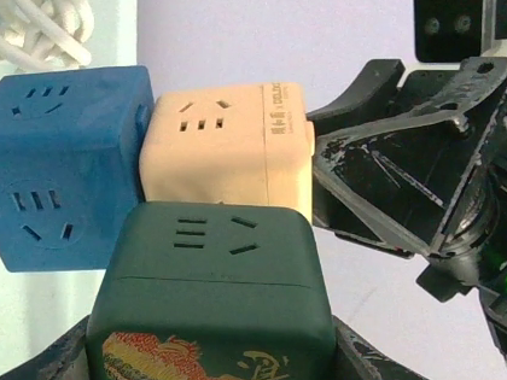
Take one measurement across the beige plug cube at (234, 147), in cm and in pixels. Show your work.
Actual span ≈ 5.8 cm
Edges: (144, 143), (313, 152)
Span in pixels = √((313 - 144)² + (152 - 143)²) = 169 px
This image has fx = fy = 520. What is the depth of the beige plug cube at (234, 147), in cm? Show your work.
Distance = focal length × actual span / span in pixels = 520 × 5.8 / 169 = 17.8 cm
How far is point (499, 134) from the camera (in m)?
0.25
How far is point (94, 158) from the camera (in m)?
0.17
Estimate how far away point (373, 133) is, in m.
0.22
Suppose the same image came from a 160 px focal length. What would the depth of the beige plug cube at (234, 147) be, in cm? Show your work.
Distance = focal length × actual span / span in pixels = 160 × 5.8 / 169 = 5.5 cm
